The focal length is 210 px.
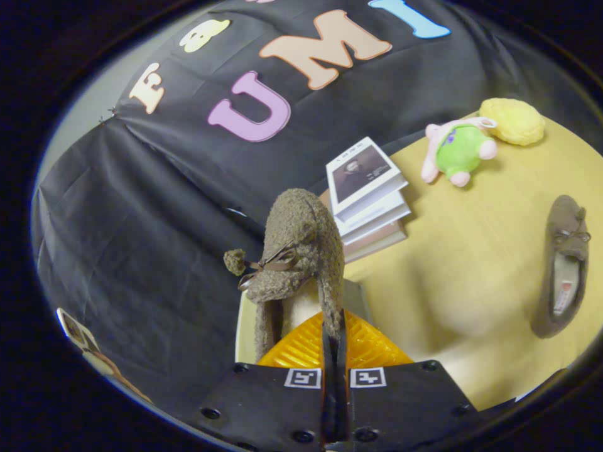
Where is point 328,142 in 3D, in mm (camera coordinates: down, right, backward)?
(-392, 99, -777)

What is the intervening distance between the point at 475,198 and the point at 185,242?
3.385ft

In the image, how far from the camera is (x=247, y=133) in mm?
802

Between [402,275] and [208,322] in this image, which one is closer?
[402,275]

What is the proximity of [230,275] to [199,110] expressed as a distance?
89.9 cm

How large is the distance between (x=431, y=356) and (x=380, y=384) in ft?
0.878

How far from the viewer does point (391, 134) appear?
0.686m

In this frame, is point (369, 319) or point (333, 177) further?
point (333, 177)

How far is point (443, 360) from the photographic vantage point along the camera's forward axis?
0.180m

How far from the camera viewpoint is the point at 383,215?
0.377 metres

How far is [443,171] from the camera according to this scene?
35.0 cm

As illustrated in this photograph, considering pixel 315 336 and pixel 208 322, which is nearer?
pixel 315 336

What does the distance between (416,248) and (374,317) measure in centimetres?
17.2

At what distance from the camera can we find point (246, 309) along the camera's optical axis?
0.402 metres

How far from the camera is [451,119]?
1.781ft

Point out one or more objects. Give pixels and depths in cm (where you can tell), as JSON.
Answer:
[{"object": "plush toy", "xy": [459, 151], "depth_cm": 28.7}, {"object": "table", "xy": [483, 276], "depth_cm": 21.5}, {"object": "black cloth wall", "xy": [138, 213]}]

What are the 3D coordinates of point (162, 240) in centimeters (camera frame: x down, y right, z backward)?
(6.0, -60.7, -74.4)

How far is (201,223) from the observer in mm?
909
